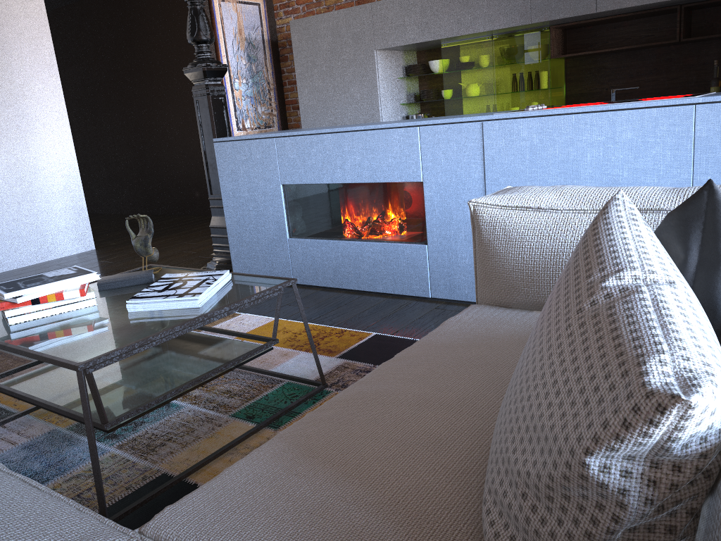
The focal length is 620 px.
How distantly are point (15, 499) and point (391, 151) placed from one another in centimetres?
226

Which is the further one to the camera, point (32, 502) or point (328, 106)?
point (328, 106)

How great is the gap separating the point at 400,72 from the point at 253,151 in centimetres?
281

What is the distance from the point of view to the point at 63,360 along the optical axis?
146 centimetres

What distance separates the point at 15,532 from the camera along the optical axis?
863 mm

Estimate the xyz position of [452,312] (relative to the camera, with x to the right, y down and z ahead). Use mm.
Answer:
(412, 170, 2803)

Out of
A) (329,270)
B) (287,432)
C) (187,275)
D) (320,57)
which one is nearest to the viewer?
(287,432)

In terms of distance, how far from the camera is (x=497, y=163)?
2624 mm

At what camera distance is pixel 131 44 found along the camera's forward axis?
6.67 metres

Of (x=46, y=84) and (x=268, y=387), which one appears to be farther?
(x=46, y=84)

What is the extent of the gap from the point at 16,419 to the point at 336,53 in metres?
4.45

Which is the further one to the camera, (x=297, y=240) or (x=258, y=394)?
(x=297, y=240)

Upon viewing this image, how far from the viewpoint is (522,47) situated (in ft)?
16.5

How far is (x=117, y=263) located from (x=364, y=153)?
251 cm

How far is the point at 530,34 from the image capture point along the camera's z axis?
4.97m

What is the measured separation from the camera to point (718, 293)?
754 millimetres

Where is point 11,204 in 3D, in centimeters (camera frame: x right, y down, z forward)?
(-265, -53, 475)

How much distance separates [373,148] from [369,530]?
7.74 feet

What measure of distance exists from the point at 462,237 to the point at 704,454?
2362 mm

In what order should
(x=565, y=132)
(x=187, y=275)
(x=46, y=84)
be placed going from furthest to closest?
(x=46, y=84), (x=565, y=132), (x=187, y=275)

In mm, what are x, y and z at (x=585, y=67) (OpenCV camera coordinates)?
(1853, -1707, 5143)

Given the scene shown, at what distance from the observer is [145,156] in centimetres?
702

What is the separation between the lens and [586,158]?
94.9 inches
